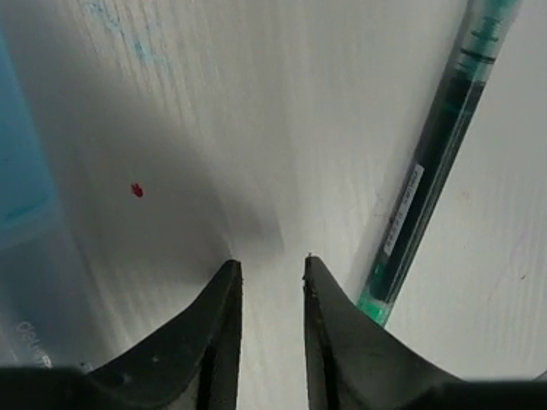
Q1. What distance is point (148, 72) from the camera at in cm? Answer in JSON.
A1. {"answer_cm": 11.3}

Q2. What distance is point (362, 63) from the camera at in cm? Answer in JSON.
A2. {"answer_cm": 13.9}

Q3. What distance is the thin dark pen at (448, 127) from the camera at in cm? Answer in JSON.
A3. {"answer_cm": 16.1}

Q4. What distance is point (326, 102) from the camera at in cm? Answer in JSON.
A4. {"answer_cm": 14.0}

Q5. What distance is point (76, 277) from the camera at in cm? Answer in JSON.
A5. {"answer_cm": 11.6}

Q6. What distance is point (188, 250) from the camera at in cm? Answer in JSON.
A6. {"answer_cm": 14.0}

